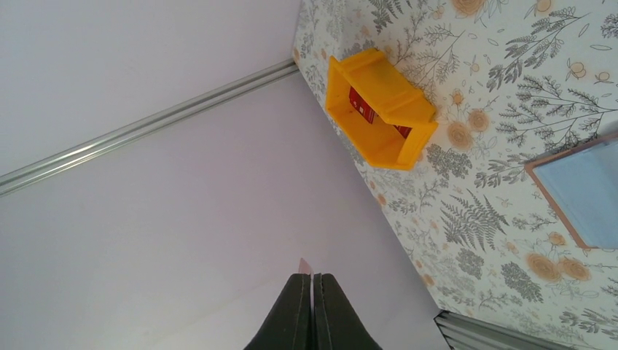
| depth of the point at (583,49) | 25.4 centimeters. |
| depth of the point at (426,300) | 75.4 centimeters. |
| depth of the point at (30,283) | 62.8 centimeters. |
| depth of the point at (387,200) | 69.4 centimeters. |
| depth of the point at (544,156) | 32.3 centimeters. |
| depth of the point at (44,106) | 53.2 centimeters. |
